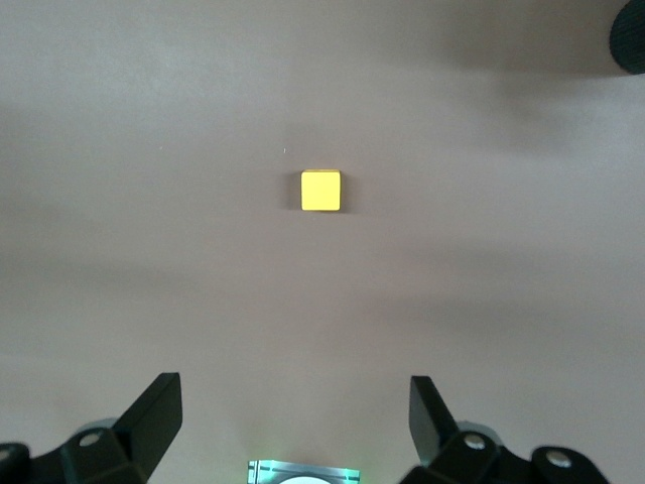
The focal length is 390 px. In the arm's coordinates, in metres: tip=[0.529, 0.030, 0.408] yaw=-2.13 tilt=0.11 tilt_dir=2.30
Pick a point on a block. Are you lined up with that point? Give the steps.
Block: at (320, 184)
Going straight down, the gripper lands at: (323, 221)
Offset right in the image ≈ -0.001 m
Offset up in the image ≈ 0.057 m
Image right, in the arm's axes = (cos(yaw), sin(yaw)) = (cos(-2.13), sin(-2.13)) = (-0.531, -0.848)
Image up, in the arm's axes = (-sin(yaw), cos(yaw)) = (0.848, -0.531)
Move = offset right × image right + offset up × image up = -0.001 × (-0.531, -0.848) + 0.057 × (0.848, -0.531) = (0.049, -0.029) m
Goal = tip + move = (0.529, 0.030) + (0.049, -0.029) = (0.578, 0.001) m
Length of the move = √(0.049² + (-0.029)²) = 0.057 m
Lined up (within 0.02 m)? 0.057 ≥ 0.02, so no
